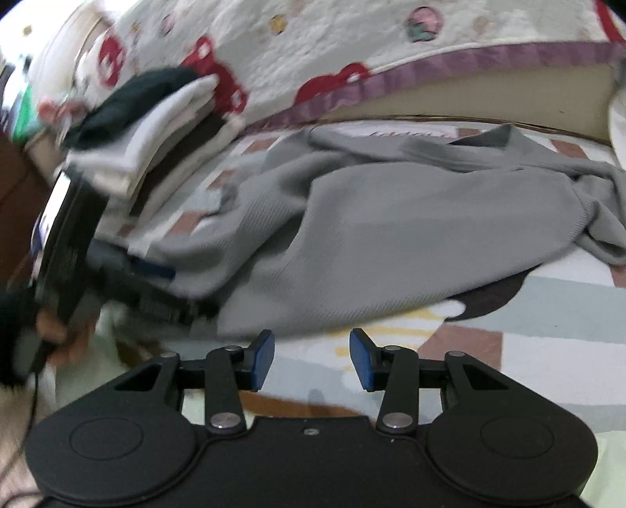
- camera-to-surface at [329, 286] distance: 238 mm
- camera-to-surface at [365, 357] distance: 103 mm
- camera-to-surface at [385, 303] distance: 222 mm
- camera-to-surface at [330, 120] distance: 575 mm
- camera-to-surface at [178, 140] distance: 531 mm
- camera-to-surface at [438, 338] distance: 201 mm
- Euclidean the surface at [438, 338]–the surface at [385, 303]: 50 mm
